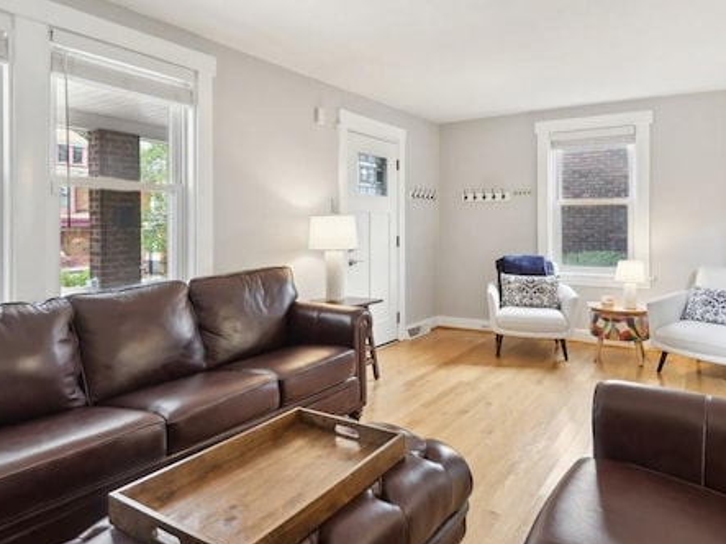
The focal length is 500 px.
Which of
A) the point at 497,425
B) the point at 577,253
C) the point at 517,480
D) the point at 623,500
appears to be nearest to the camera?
the point at 623,500

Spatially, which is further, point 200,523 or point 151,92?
point 151,92

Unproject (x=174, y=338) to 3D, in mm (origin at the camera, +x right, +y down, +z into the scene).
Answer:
(-902, 313, 2522)

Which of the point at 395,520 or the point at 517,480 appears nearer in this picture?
the point at 395,520

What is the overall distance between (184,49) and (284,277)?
1495mm

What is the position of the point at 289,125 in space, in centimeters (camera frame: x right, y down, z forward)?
(-54, -111, 376)

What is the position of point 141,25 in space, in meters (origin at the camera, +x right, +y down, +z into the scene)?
(-1.24, -1.40, 2.85)

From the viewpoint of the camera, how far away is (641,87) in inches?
157

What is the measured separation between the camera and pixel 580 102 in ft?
14.7

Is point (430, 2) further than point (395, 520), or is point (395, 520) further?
point (430, 2)

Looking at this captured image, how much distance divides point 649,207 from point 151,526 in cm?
461

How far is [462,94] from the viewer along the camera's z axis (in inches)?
170

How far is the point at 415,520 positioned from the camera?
137 centimetres

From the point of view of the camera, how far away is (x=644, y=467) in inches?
55.3

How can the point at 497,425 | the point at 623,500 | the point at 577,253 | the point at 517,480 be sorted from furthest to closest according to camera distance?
the point at 577,253 > the point at 497,425 > the point at 517,480 > the point at 623,500

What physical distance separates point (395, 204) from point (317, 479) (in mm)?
3731

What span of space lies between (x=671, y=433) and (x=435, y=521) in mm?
709

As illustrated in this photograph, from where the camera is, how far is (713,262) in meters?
4.16

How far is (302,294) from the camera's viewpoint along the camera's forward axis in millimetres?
3949

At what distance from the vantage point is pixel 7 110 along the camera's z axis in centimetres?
240

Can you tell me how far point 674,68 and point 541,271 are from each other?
192 cm

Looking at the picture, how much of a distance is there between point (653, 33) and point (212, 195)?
292 cm

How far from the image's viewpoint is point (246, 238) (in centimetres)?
350
